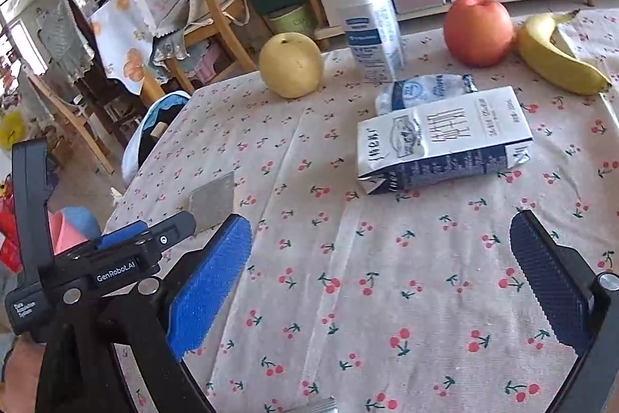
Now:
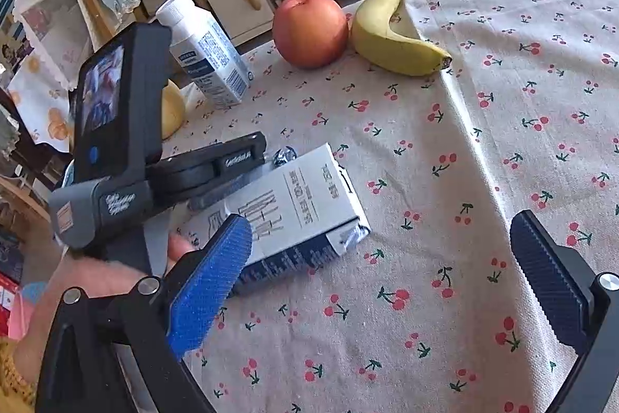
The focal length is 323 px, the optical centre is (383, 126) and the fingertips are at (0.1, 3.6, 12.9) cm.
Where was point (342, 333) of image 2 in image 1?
[515, 305]
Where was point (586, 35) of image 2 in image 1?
out of view
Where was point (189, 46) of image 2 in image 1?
[365, 13]
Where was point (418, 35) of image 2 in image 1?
[578, 59]
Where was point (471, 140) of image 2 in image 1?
out of view
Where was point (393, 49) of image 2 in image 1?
[563, 65]
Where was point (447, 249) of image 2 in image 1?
[610, 236]
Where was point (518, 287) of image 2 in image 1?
out of view
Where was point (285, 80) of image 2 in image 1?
[445, 70]
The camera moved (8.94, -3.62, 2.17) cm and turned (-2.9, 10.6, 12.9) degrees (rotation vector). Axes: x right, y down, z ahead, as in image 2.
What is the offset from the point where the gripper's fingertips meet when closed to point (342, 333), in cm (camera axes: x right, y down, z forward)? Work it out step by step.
In image 1: (515, 305)
Lens distortion: too large to triangulate
Depth ≈ 15.1 cm
Right of the camera ≈ -2.3 cm
Down from the camera ≈ 11.5 cm
From the fingertips = (right, down, depth) - fingertips = (-2.3, 11.5, 15.1) - (0.1, 3.6, 12.9) = (-2.4, 7.9, 2.2) cm
If I closed now, would that point be between the fingertips? no
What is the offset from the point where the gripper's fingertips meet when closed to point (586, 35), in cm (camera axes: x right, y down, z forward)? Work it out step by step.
In image 1: out of view, so can't triangulate
Depth ≈ 22.9 cm
Right of the camera ≈ 17.4 cm
Down from the camera ≈ -7.8 cm
From the fingertips = (right, down, depth) - fingertips = (17.4, -7.8, 22.9) - (0.1, 3.6, 12.9) = (17.3, -11.4, 10.0) cm
If I closed now, would that point be between the fingertips? no
